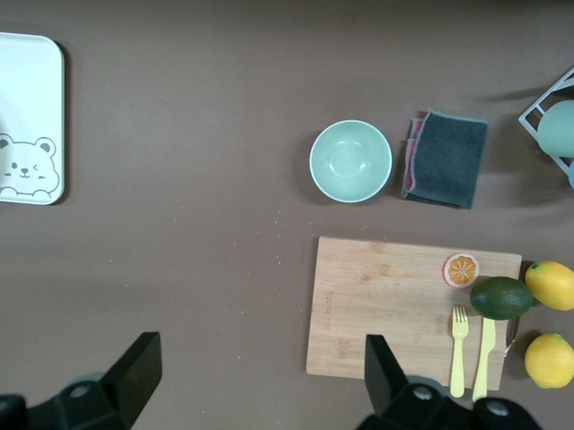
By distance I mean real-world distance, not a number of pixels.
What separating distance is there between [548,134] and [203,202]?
52.9 centimetres

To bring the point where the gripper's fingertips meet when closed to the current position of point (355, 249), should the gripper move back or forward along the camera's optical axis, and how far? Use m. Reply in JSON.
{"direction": "forward", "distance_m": 0.400}

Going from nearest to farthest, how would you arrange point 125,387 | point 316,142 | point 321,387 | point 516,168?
point 125,387, point 316,142, point 516,168, point 321,387

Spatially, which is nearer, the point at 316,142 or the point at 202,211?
the point at 316,142

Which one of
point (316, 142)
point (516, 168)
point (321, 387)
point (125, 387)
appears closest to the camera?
point (125, 387)

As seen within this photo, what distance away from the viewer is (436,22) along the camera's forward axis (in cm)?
53.2

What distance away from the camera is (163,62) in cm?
55.3

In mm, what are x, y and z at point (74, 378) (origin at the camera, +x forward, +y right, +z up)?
(619, -386, -292)

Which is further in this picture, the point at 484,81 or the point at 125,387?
the point at 484,81

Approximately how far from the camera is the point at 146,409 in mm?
624

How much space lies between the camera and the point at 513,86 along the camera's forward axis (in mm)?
539

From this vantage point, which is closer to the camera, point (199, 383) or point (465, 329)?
point (465, 329)

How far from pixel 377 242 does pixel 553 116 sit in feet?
1.00

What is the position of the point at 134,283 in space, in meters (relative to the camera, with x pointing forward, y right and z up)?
(0.596, -0.266, -0.116)

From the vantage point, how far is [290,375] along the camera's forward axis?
1.989 ft

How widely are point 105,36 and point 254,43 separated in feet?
0.79

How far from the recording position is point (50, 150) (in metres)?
0.57

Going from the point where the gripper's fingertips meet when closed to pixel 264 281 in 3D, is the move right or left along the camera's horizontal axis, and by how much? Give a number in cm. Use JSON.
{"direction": "left", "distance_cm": 3.2}

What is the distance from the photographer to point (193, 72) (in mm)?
553

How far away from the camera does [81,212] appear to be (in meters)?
0.58

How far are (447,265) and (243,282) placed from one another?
0.34 metres

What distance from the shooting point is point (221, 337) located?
0.60 metres

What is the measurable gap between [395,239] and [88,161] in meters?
0.53

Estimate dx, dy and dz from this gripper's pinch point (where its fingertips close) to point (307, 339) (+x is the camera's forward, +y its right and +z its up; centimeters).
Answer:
(43.3, 4.2, -15.2)

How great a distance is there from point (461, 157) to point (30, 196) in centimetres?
70.8

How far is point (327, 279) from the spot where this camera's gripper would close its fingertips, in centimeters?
41.6

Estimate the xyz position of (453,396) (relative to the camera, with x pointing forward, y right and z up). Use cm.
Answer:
(58.2, 27.8, -30.5)
